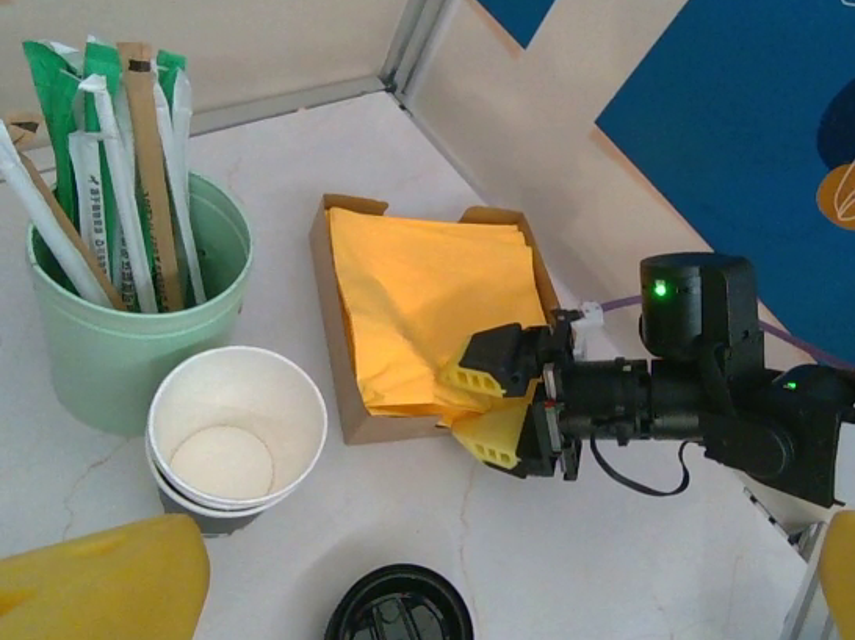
(1) is the takeout coffee seen at (235, 435) more right than the gripper fingers
Solution: Nope
(2) Which way, and how far, should the hand shift sideways to be centered on the cardboard tray seen at (337, 334)? Measure in centimeters.
Solution: Estimate: 13.3 centimetres to the left.
(3) Approach-axis distance from fingertips to the cardboard tray seen at (337, 334), please. Measure in centimeters.
Solution: Roughly 35.9 centimetres ahead of the tips.
